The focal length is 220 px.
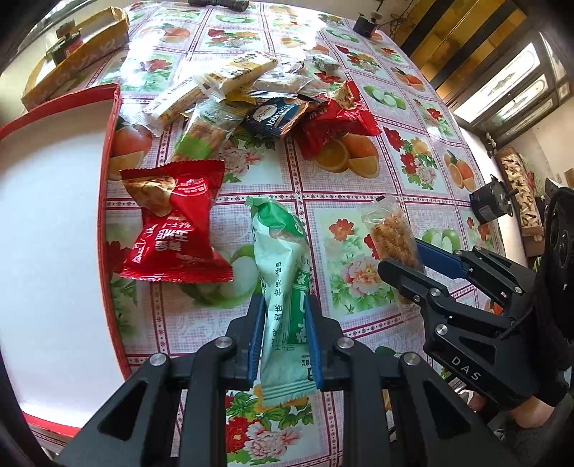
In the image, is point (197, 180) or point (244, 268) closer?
point (197, 180)

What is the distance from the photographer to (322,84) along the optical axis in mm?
237

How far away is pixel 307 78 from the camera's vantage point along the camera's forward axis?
0.587ft

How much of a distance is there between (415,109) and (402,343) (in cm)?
36.6

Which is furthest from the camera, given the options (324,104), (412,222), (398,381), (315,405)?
(412,222)

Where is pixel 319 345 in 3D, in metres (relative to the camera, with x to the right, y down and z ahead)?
(0.014, 0.039, 0.079)

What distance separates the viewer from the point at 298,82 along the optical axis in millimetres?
165

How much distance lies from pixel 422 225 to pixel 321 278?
0.143m

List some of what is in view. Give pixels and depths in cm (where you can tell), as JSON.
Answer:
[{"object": "red-rimmed white tray", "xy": [57, 227]}, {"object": "red snack packet", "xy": [175, 222], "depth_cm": 12.5}, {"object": "yellow cardboard box", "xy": [75, 57]}, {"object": "small black motor", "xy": [488, 205]}]

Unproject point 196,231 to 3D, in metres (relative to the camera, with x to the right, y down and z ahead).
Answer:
(-0.051, -0.007, 0.121)

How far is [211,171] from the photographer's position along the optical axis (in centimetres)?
13.8

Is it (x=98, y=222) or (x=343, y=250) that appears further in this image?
(x=343, y=250)

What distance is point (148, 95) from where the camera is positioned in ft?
0.539

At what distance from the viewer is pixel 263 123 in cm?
17.0

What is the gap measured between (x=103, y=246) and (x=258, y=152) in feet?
0.490

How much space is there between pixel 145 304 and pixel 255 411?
0.377 feet

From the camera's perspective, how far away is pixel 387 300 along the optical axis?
0.181 meters

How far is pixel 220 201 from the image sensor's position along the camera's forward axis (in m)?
0.169
